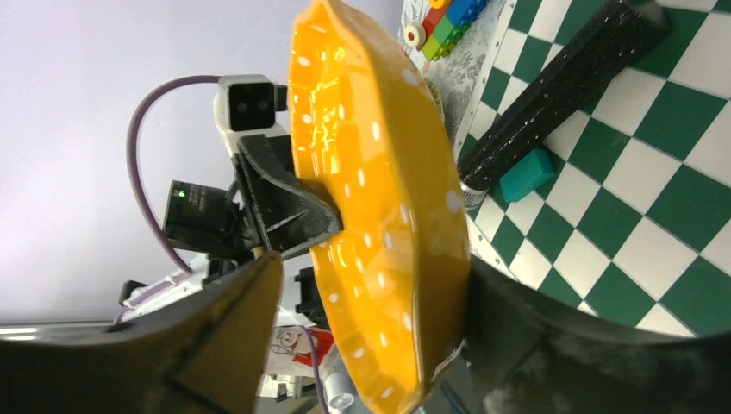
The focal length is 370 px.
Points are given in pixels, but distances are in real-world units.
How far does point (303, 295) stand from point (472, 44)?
1.284 ft

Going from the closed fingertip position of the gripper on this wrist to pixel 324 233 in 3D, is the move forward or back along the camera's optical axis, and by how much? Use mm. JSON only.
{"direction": "forward", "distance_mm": 87}

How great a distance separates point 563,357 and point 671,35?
25.3 centimetres

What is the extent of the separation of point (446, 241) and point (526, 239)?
0.253 meters

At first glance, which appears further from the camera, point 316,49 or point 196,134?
point 196,134

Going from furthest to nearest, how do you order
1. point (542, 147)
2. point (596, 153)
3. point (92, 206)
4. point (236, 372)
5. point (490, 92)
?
1. point (92, 206)
2. point (490, 92)
3. point (542, 147)
4. point (596, 153)
5. point (236, 372)

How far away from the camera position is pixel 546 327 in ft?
0.237

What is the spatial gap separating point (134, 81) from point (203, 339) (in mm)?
744

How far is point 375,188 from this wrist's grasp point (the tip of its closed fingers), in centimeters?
4.7

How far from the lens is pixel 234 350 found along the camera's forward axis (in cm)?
9.7

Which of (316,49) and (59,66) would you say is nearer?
(316,49)

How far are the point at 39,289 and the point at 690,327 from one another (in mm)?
1003

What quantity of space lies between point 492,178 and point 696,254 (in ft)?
0.546

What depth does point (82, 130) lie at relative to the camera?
0.664 m

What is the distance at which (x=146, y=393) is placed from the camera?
0.060 meters

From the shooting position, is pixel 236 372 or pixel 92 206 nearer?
pixel 236 372

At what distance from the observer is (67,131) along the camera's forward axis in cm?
65.9

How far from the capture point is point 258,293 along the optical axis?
0.380 feet

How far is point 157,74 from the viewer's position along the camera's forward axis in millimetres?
667

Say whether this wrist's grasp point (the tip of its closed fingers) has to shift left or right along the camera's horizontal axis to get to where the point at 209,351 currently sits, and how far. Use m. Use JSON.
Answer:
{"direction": "left", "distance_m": 0.034}

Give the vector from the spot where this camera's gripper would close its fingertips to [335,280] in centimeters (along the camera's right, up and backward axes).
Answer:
(-2.2, -3.0, -11.1)

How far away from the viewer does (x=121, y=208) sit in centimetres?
73.0

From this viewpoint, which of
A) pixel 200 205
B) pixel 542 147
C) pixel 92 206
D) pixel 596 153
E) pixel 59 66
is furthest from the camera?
pixel 92 206

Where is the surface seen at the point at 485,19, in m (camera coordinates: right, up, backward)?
(0.128, 0.211, -0.407)

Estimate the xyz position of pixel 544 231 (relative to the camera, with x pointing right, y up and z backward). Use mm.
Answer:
(146, -17, -309)

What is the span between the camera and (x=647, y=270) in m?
0.227

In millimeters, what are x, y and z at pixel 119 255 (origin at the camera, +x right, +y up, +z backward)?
(-514, -92, -761)
